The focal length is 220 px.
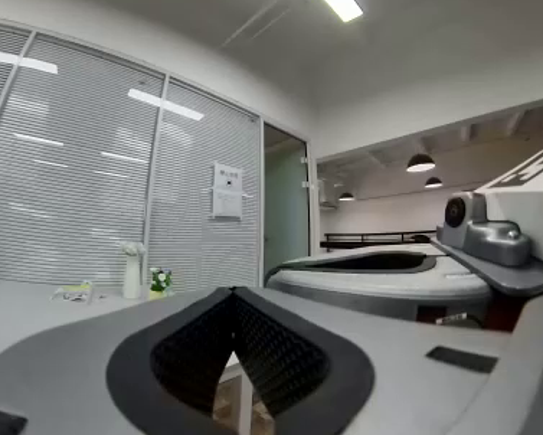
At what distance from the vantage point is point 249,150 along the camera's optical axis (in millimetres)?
2190

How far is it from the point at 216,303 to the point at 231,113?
7.387ft

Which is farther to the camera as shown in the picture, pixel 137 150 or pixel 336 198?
pixel 336 198

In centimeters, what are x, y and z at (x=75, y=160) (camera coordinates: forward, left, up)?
(101.1, 124.4, 31.9)

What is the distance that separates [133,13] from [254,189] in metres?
2.11

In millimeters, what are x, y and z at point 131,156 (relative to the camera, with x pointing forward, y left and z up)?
(1305, 997, 416)

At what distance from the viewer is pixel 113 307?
853 mm

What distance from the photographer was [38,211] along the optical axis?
854 millimetres

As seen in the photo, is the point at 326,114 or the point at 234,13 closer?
the point at 234,13

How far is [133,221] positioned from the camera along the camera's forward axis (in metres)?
1.32

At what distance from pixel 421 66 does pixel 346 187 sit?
3.35m

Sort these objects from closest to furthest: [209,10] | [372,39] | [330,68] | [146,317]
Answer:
[146,317]
[209,10]
[372,39]
[330,68]

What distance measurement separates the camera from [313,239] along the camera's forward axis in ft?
9.60

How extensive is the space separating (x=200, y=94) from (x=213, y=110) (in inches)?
7.85

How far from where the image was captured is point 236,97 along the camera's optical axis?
2.06 metres

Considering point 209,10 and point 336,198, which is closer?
point 209,10

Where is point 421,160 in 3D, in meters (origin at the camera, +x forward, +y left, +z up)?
(3.474, -2.675, 0.892)

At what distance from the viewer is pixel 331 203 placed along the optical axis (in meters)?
5.25

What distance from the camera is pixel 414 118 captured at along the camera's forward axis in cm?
221.6

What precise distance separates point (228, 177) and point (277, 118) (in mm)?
1161

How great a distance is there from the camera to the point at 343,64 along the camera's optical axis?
9.021 feet

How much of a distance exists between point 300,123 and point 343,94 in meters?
0.79

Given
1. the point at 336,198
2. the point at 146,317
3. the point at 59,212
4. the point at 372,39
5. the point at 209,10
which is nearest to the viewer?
the point at 146,317
